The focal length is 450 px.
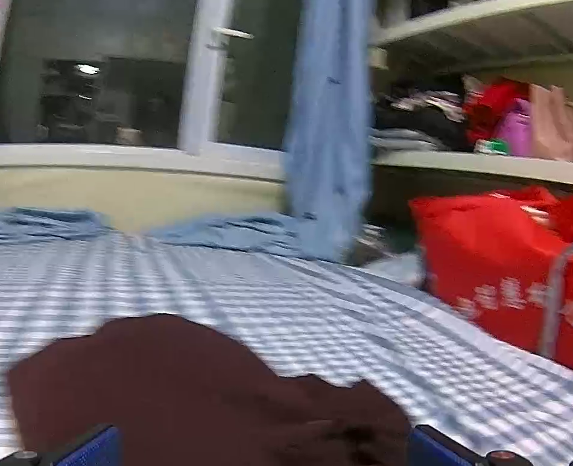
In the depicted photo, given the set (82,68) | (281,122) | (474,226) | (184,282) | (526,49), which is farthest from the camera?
(281,122)

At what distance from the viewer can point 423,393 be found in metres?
0.505

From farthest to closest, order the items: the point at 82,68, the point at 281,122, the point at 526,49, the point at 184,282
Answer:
the point at 281,122, the point at 82,68, the point at 526,49, the point at 184,282

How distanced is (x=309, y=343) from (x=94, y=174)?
3.745 feet

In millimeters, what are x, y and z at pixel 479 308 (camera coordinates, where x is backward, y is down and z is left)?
(-781, 130, -365)

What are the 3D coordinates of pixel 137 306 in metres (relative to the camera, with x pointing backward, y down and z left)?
(-0.723, 0.120, 0.252)

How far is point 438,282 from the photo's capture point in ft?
2.982

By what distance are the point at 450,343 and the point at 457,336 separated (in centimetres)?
3.6

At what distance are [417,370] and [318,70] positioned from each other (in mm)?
1210

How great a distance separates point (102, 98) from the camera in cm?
155.8

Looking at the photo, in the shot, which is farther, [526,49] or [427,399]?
[526,49]

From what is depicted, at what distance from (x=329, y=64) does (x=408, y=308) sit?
98.3 centimetres

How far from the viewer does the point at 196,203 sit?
1.620 meters

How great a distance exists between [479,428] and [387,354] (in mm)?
222

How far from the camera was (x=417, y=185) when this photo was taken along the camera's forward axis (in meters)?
1.643

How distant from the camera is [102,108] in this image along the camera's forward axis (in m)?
1.561

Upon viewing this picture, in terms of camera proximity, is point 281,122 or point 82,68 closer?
point 82,68

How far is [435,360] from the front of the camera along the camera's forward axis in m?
0.633

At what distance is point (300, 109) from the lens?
1.562m

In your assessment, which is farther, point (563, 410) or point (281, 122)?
point (281, 122)

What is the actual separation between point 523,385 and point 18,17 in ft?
6.329

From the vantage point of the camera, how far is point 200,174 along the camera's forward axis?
1.625 meters

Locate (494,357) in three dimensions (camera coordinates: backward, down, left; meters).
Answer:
(-0.668, 0.192, -0.348)
